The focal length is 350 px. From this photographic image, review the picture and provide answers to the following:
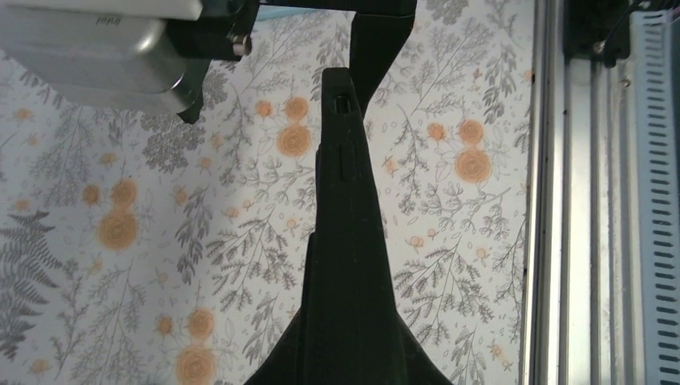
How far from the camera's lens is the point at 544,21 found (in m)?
0.424

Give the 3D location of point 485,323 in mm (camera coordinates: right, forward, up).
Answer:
(145, 347, -133)

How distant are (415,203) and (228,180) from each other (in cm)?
21.0

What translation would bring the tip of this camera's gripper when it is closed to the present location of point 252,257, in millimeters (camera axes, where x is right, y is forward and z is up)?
(-96, 276, -36)

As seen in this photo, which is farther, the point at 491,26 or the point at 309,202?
the point at 491,26

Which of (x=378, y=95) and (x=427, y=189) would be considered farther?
(x=378, y=95)

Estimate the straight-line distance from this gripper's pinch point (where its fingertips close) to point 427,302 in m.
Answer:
0.284

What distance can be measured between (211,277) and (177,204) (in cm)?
9.2

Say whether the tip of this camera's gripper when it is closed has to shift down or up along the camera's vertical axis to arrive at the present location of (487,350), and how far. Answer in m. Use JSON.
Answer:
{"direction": "down", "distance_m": 0.123}

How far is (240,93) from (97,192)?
7.85 inches

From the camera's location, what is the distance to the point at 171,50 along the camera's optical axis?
8.2 cm

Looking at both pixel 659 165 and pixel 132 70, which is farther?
pixel 659 165

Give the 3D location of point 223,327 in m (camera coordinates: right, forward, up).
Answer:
(-0.121, 0.355, -0.140)

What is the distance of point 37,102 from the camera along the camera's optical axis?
0.426m

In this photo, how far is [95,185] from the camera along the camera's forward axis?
1.303 ft

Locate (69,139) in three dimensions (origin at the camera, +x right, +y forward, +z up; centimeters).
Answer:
(-32.7, 41.2, 6.2)

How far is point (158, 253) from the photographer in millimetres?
376

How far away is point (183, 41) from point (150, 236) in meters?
0.355

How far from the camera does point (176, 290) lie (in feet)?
1.200

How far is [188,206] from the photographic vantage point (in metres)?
0.387

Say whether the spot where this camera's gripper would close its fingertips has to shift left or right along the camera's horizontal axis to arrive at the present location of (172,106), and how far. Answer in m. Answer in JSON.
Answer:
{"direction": "left", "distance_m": 0.048}

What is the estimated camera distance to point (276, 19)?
44.1cm

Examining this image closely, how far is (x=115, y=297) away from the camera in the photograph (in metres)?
0.367

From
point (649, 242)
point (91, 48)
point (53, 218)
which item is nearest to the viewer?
point (91, 48)

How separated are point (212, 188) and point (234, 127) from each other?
7.6 cm

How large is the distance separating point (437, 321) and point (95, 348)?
1.159ft

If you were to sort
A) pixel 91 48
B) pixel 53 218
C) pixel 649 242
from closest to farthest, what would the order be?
pixel 91 48
pixel 649 242
pixel 53 218
